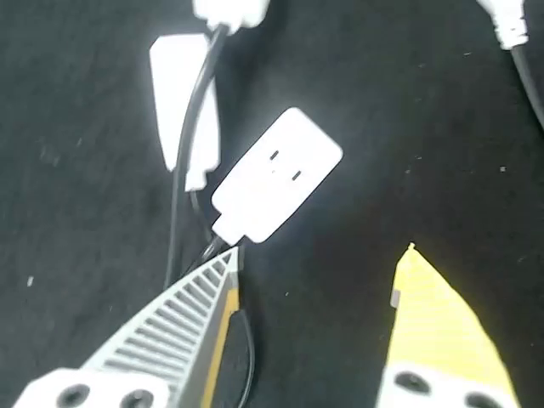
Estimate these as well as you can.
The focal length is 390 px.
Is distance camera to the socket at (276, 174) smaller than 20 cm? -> Yes
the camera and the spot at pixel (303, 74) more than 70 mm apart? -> Yes
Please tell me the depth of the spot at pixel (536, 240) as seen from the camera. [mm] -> 171 mm
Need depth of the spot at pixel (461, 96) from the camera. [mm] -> 172 mm
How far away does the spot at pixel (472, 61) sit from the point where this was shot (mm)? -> 172 mm
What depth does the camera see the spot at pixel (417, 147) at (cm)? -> 17.1 cm
